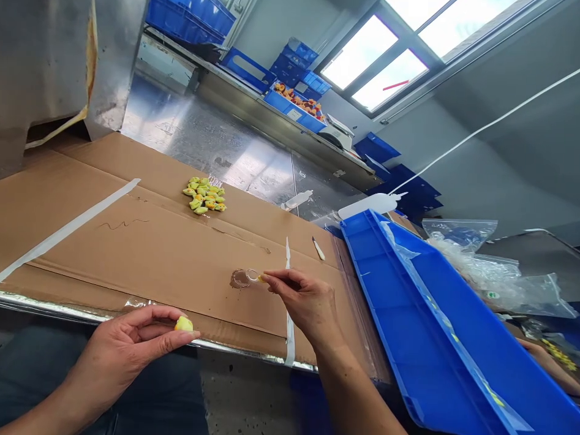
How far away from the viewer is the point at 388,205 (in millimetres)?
842

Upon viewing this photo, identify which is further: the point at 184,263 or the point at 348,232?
the point at 348,232

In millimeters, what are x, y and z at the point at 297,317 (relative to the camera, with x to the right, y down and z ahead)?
(5, 160, 248)

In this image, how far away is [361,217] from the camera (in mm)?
741

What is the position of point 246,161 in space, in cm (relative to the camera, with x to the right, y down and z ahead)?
(-15.3, -25.8, 65.5)

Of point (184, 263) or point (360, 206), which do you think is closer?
point (184, 263)

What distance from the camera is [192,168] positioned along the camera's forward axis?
0.438 m

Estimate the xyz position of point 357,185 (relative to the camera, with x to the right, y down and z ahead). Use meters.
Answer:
(0.429, -0.302, 1.596)

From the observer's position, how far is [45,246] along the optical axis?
0.141 meters

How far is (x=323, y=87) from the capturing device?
7.813 feet

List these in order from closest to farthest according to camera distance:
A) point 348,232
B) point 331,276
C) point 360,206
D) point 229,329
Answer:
point 229,329 → point 331,276 → point 348,232 → point 360,206

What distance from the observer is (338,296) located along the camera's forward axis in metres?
0.493

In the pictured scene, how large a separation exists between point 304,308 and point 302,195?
431 millimetres

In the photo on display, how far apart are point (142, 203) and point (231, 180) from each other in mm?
286

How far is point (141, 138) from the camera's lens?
1.230 ft

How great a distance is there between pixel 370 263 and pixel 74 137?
79.1cm

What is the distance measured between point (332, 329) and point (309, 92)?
2.891 metres

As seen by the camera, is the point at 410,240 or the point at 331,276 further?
the point at 410,240

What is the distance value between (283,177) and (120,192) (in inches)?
22.89

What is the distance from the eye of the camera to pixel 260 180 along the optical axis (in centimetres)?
63.2

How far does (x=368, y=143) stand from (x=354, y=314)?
348.1 centimetres

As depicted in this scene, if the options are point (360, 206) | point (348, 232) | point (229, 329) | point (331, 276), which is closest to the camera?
point (229, 329)

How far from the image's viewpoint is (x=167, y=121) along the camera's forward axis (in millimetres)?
1054
